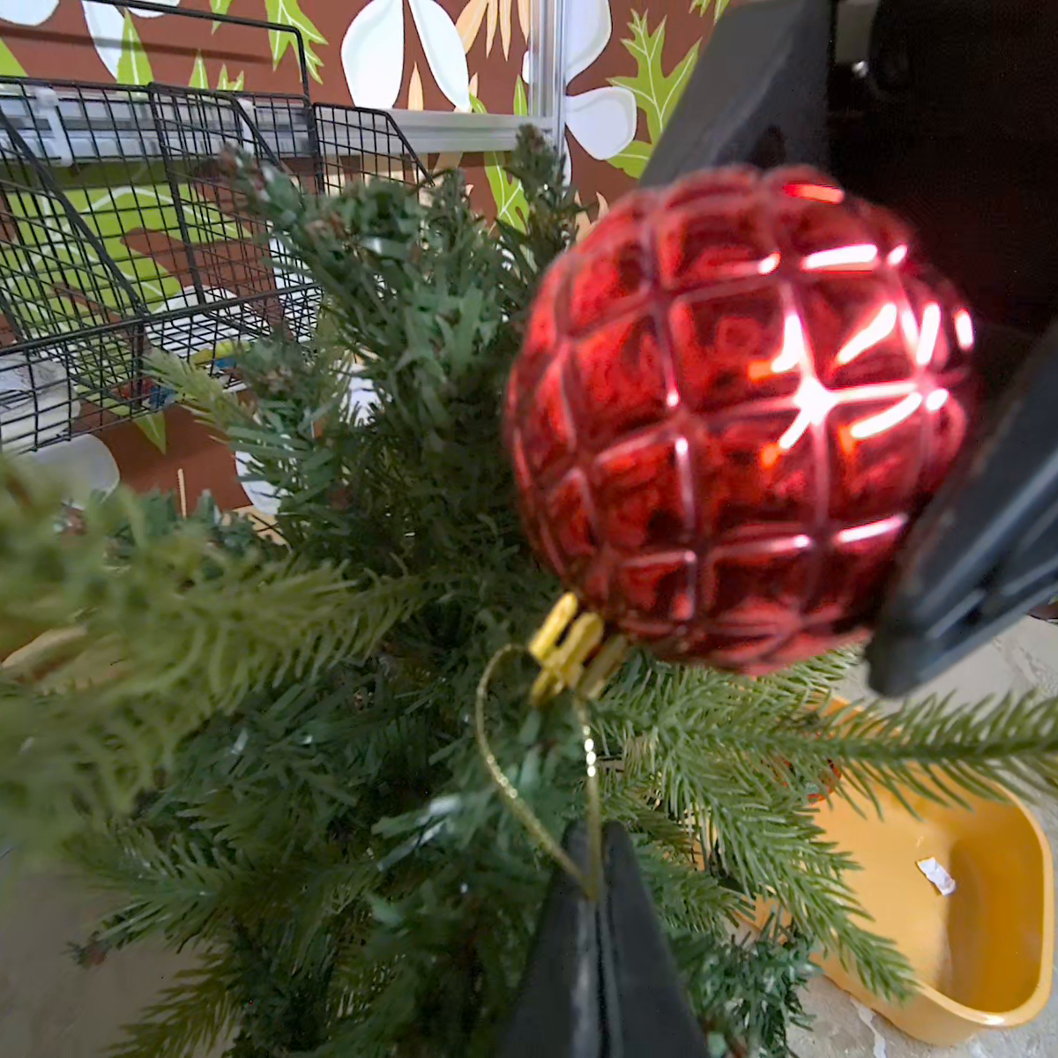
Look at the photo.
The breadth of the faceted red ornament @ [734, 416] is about 4.2 cm.
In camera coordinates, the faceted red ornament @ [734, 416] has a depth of 5.0 cm.
